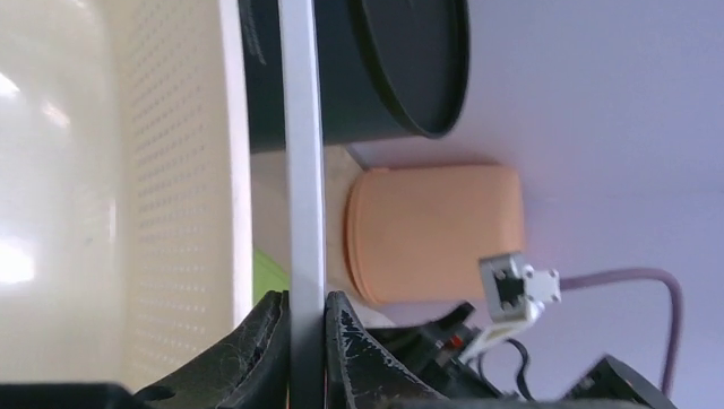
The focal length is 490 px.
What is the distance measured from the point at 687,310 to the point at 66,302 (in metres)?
0.77

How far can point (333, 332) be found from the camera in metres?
0.10

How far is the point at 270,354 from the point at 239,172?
0.16m

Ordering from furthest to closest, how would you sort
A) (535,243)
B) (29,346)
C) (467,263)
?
(535,243)
(467,263)
(29,346)

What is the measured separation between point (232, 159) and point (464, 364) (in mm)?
198

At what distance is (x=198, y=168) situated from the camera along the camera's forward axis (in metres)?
0.25

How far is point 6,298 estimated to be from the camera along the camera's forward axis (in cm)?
24.4

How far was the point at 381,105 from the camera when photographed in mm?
363

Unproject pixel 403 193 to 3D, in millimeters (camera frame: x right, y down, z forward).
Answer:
(63, -16, 766)

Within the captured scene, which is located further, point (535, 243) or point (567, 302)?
point (535, 243)

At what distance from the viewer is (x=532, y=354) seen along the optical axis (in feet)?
2.53

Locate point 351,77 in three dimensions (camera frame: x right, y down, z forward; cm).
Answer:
(-0.8, -8.9, 34.7)

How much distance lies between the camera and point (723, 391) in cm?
64.4

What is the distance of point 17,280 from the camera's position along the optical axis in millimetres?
248

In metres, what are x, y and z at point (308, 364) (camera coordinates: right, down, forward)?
(-0.012, 0.036, 0.109)

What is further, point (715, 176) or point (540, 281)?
point (715, 176)

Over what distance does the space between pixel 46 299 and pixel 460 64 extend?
420 mm

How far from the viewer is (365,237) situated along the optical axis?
0.76 m

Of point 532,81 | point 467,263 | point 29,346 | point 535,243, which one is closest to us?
point 29,346

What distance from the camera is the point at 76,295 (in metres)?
0.26

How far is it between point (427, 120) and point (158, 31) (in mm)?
228

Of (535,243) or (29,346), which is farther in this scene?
(535,243)

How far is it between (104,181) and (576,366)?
0.71 meters
